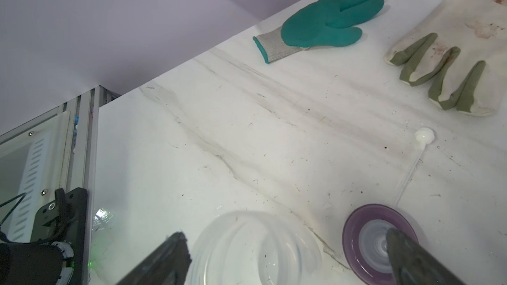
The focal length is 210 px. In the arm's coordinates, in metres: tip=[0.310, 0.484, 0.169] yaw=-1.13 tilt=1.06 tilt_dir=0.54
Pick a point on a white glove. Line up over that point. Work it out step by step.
White glove: at (483, 31)
Going straight down, the gripper lands at: (310, 259)
Offset right in the image: about 0.261 m
Offset up in the image: about 0.253 m
Image right, in the arm's axes = (cos(yaw), sin(yaw)) = (cos(-1.13), sin(-1.13)) = (0.427, -0.904)
Image up, in the arm's axes = (-sin(yaw), cos(yaw)) = (0.904, 0.427)
Move = offset right * image right + offset up * image up = 0.261 * (0.427, -0.904) + 0.253 * (0.904, 0.427) = (0.340, -0.128) m
Target = tip + move = (0.310, 0.484) + (0.340, -0.128) = (0.650, 0.356) m
Length of the move = sqrt(0.340^2 + (-0.128)^2) = 0.363 m
Lined up before the move (within 0.02 m)? 0.363 >= 0.02, so no
